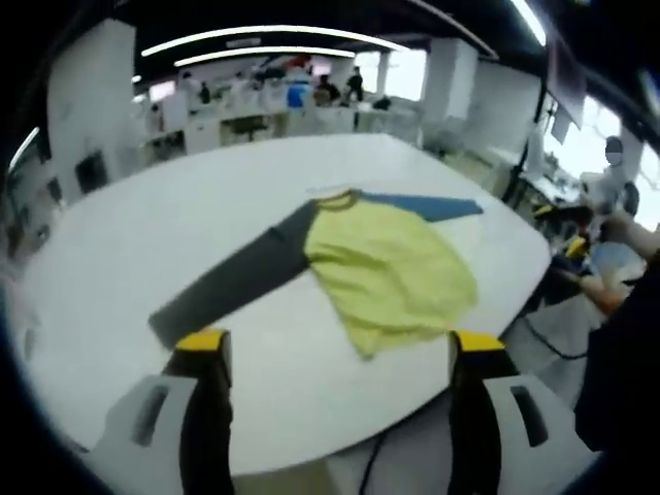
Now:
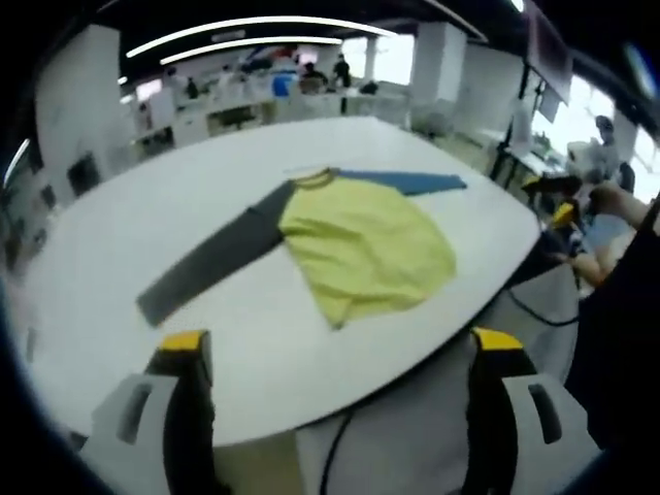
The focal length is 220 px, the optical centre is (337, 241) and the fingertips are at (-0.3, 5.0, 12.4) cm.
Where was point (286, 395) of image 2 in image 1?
[315, 426]
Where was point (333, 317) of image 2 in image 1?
[363, 349]
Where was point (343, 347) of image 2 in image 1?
[372, 377]
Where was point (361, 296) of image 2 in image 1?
[391, 327]
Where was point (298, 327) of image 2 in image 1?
[328, 358]
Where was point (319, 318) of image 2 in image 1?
[348, 349]
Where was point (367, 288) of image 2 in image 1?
[396, 318]
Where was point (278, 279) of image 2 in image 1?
[305, 308]
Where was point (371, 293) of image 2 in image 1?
[400, 324]
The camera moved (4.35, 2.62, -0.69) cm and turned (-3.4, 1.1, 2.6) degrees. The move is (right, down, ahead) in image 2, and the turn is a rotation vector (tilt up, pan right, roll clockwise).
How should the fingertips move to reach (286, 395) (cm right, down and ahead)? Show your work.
In image 1: (315, 426)
Lens distortion: too large to triangulate
Estimated depth ≈ 21.7 cm
Right of the camera ≈ -6.4 cm
Down from the camera ≈ 19.1 cm
From the fingertips = (right, down, depth) - fingertips = (-6.4, 19.1, 21.7) - (-0.3, 5.0, 12.4) = (-6.1, 14.1, 9.3) cm
Between the fingers? no
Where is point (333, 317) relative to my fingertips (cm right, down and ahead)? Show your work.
In image 1: (363, 349)
Lens distortion: too large to triangulate
Estimated depth ≈ 30.0 cm
Right of the camera ≈ -0.7 cm
Down from the camera ≈ 10.9 cm
From the fingertips = (right, down, depth) - fingertips = (-0.7, 10.9, 30.0) - (-0.3, 5.0, 12.4) = (-0.4, 5.9, 17.6) cm
Between the fingers? no
